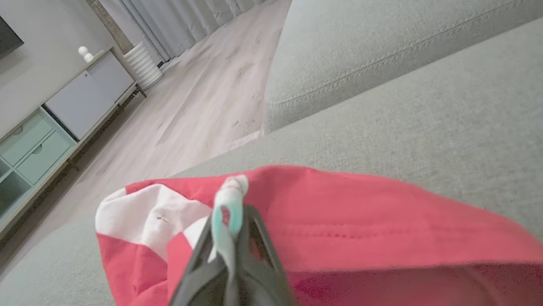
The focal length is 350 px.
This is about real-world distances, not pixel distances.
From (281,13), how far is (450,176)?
8.594 ft

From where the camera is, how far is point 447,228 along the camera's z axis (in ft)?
0.352

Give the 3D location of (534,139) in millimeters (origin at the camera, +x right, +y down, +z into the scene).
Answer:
(125, -6, 179)

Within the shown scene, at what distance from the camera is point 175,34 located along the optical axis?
146.79 inches

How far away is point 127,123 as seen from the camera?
2607 millimetres

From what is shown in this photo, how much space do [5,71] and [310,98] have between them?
264.4cm

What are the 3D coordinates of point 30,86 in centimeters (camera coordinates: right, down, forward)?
(-176.0, -49.9, 239.1)

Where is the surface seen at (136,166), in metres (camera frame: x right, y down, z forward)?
(-0.688, 0.066, 1.705)

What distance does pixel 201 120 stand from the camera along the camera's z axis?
1.710m

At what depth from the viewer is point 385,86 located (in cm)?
32.1

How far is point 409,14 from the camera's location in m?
0.461

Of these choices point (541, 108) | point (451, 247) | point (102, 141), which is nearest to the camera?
point (451, 247)

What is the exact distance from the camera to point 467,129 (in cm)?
20.7

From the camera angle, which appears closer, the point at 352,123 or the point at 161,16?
the point at 352,123

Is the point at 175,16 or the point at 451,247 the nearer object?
the point at 451,247

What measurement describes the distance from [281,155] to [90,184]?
1.919 metres

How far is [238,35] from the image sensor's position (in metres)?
2.809

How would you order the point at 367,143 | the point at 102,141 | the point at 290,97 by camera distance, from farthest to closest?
the point at 102,141 > the point at 290,97 > the point at 367,143

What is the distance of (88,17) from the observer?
314.6cm

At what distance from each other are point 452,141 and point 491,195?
49 millimetres

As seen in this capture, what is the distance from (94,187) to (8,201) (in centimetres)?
50.1

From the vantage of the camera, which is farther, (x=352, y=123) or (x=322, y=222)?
(x=352, y=123)

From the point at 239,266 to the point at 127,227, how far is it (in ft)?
0.440
